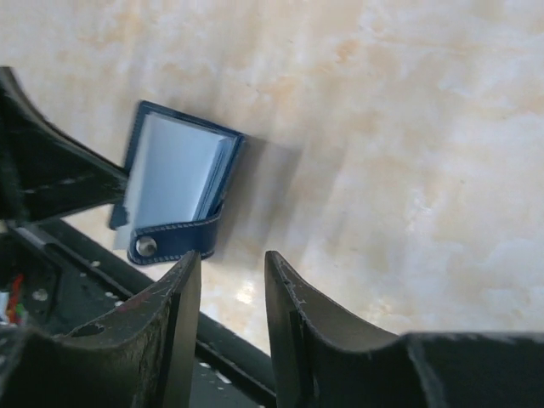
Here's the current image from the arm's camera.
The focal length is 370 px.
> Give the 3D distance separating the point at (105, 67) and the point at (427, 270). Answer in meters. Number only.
0.336
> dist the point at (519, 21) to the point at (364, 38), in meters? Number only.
0.077
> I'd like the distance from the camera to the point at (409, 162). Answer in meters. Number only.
0.215
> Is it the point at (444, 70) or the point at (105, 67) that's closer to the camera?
point at (444, 70)
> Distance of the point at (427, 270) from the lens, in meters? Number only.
0.208
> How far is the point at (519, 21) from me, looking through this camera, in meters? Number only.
0.192
